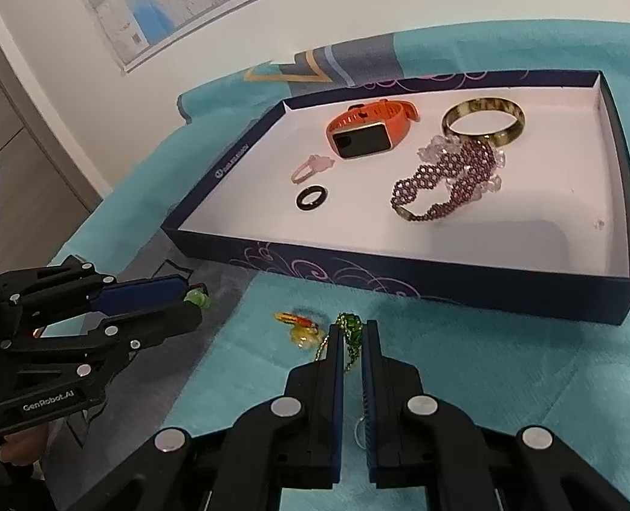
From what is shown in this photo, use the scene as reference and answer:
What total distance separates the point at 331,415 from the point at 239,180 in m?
0.266

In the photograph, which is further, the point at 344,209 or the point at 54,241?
the point at 54,241

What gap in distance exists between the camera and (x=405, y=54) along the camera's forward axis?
1.104 feet

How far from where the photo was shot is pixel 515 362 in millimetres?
128

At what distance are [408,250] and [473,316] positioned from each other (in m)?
0.055

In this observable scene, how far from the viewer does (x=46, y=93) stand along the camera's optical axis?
3.393 feet

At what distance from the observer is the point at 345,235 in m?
0.221

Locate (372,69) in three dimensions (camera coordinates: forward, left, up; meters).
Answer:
(0.373, -0.061, 0.208)

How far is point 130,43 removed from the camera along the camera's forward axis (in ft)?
1.922

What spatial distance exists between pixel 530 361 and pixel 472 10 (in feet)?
1.073

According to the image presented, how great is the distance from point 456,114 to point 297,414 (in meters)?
0.251

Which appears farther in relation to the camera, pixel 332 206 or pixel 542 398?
pixel 332 206

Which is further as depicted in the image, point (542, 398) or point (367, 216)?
point (367, 216)

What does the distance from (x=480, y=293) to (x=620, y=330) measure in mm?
65

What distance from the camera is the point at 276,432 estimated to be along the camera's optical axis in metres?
0.073

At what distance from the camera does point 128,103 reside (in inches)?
30.16

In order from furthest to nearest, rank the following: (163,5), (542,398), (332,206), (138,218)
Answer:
(163,5), (138,218), (332,206), (542,398)

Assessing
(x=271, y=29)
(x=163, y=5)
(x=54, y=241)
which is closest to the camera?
(x=271, y=29)

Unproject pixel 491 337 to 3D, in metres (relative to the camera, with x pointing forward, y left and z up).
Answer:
(0.140, -0.073, -0.035)

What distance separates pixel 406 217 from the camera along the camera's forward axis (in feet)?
0.671

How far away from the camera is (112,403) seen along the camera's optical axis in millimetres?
210

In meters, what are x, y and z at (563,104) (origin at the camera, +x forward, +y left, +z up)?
(0.210, -0.180, 0.111)

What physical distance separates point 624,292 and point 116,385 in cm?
28.8
